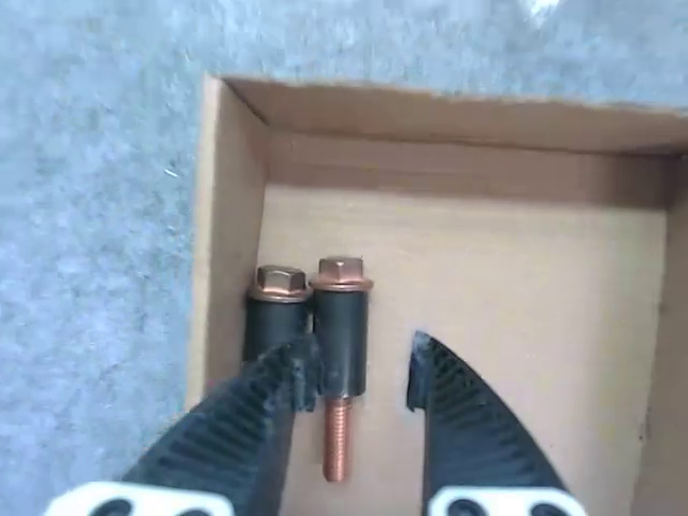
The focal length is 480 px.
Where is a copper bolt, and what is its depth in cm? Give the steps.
Pixel: (338, 409)
Edges: (336, 482), (337, 399)
Apparent size = √((337 - 336)² + (482 - 399)²) = 83 px
Actual size ≈ 2.8 cm
Depth = focal length × actual size / apparent size = 480 × 2.8 / 83 = 16.2 cm
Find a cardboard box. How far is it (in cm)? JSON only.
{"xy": [517, 228], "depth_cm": 16.4}
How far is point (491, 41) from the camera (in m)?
0.160
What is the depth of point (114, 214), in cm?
16.3
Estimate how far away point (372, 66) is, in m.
0.161
